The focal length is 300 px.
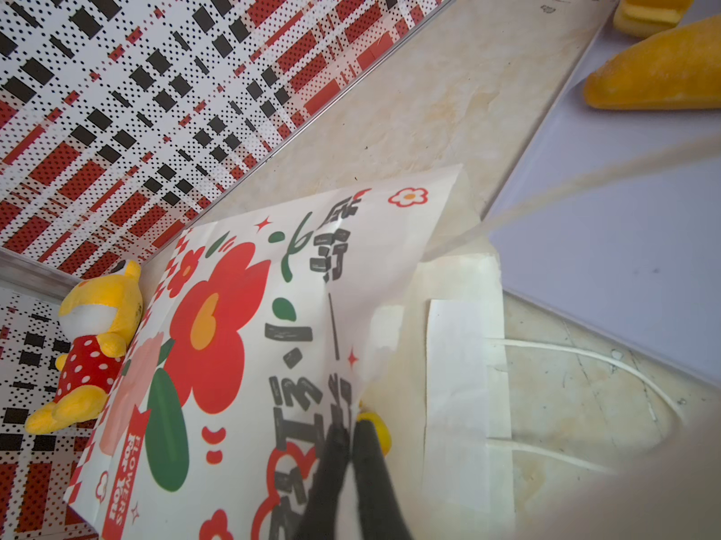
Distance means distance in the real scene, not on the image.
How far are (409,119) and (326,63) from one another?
214 mm

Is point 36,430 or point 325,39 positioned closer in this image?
point 36,430

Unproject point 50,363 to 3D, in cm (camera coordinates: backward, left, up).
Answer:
(-42.8, 45.3, -12.8)

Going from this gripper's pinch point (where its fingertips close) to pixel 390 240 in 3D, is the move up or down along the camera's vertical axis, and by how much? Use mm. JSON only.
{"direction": "up", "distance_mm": 62}

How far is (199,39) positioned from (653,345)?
1.841 feet

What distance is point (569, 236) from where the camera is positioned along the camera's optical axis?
0.810 feet

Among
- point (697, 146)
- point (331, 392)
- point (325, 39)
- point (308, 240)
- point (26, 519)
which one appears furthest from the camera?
point (325, 39)

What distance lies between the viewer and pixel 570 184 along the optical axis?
0.870ft

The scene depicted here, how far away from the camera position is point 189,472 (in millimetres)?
141

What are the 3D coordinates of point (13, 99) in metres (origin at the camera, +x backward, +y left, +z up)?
(-0.347, 0.413, 0.190)

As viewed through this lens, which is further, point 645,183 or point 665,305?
point 645,183

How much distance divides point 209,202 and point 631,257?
1.905 feet

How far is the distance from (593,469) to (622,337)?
0.080m

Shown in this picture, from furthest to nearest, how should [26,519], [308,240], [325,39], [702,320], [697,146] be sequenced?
[325,39] → [26,519] → [697,146] → [702,320] → [308,240]

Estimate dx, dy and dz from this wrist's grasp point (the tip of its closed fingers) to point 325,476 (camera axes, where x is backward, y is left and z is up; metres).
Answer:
(0.026, 0.004, 0.007)

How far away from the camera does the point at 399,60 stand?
45.3 centimetres

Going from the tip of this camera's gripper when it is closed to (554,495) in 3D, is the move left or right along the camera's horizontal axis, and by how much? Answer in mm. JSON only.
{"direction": "right", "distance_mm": 122}

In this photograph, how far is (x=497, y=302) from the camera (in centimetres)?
24.1

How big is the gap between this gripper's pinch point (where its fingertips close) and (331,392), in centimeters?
2.1

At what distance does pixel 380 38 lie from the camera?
0.514 m

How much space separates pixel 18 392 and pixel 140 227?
26.2cm

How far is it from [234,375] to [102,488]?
0.392ft

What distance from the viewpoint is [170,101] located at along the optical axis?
42.5 centimetres

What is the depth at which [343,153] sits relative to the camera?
415 millimetres

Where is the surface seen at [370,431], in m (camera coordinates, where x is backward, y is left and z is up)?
(-0.087, -0.003, -0.043)

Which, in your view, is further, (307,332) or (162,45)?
(162,45)

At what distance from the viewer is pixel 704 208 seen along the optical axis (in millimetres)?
219
